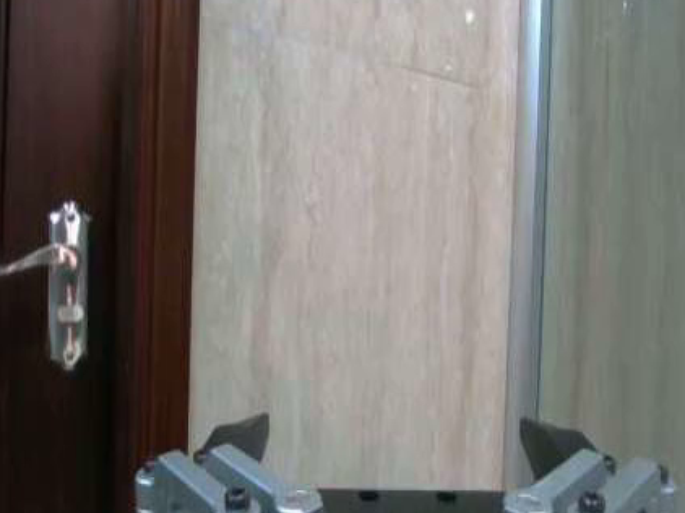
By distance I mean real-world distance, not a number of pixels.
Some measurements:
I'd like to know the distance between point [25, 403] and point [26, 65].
297 millimeters

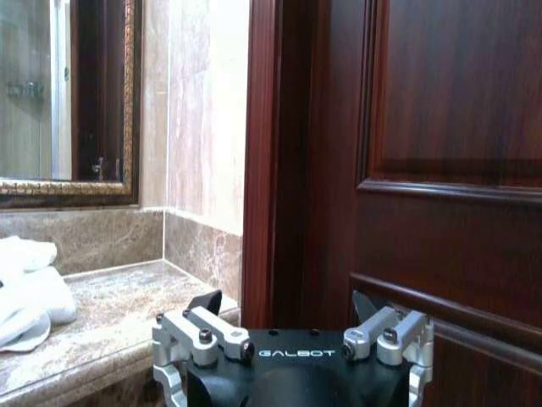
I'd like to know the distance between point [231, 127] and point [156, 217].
351 millimeters

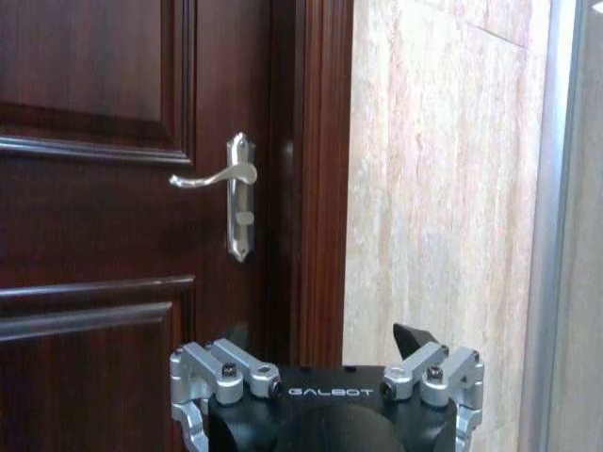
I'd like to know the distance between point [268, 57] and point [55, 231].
350 millimeters

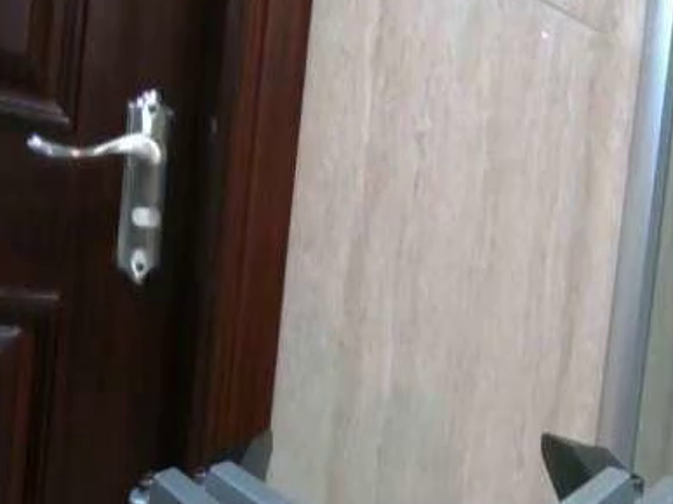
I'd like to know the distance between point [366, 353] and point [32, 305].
338 millimeters

